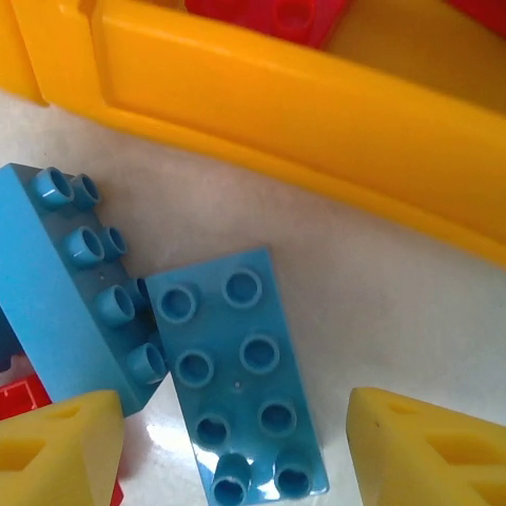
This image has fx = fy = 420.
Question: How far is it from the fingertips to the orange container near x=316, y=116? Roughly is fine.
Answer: 6 cm

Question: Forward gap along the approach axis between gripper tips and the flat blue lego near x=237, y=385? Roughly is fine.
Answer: 1 cm

